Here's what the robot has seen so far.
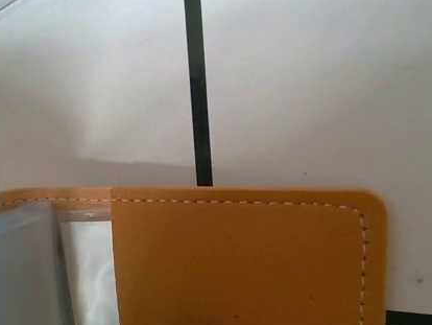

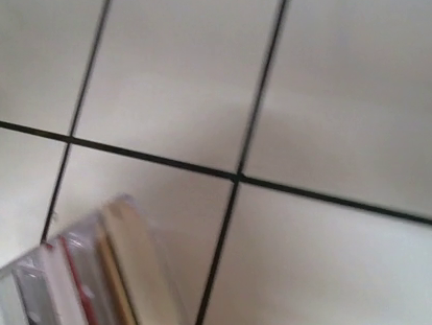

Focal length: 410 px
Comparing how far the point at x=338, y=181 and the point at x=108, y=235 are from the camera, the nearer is the point at x=108, y=235.
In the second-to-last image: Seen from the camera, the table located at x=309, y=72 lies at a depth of 0.08 m.
